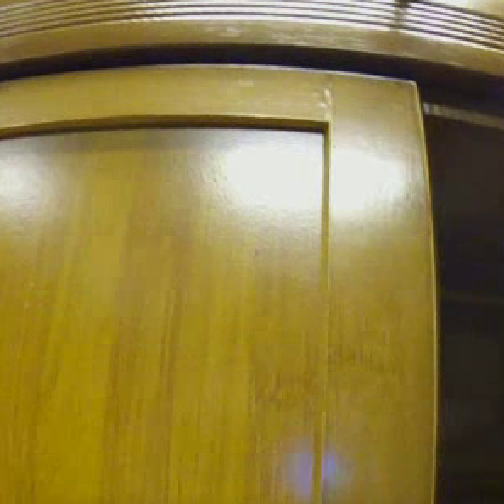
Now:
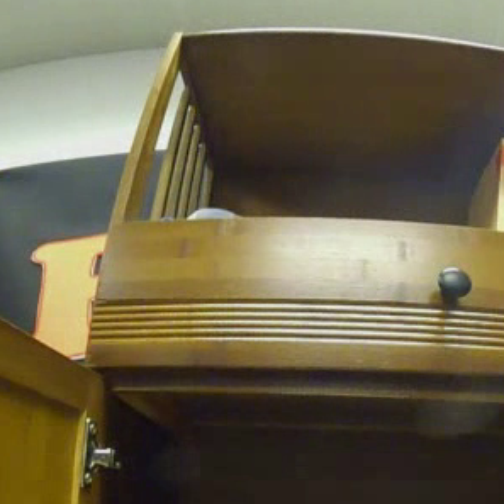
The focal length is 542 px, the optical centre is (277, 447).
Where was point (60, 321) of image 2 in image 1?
out of view
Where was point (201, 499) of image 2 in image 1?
hidden
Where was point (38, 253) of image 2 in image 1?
out of view
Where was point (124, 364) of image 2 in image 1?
out of view
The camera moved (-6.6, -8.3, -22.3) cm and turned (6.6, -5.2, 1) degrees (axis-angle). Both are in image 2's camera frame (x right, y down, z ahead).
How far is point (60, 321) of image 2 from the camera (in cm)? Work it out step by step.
In image 1: out of view, so can't triangulate
Estimated depth ≈ 90.3 cm
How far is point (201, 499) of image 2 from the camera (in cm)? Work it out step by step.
In image 1: hidden, so can't triangulate
Estimated depth ≈ 68.6 cm
